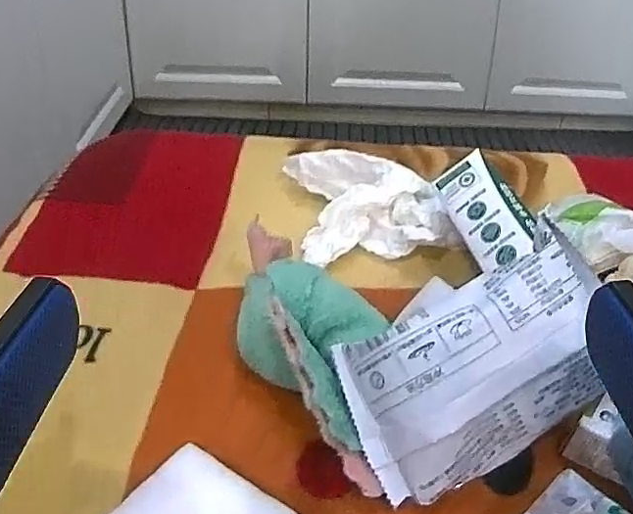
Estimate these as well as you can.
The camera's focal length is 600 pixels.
Point (492, 11) appears at a camera distance of 1312 millimeters.
Point (492, 11) and point (128, 344) are 1290 millimeters apart.
The segment joining point (211, 212) and point (165, 59) has a length of 1173 millimeters.
From point (483, 161) to point (122, 42) it is 1276 millimeters.
Point (483, 161) lies at roughly 330 millimeters from the camera.
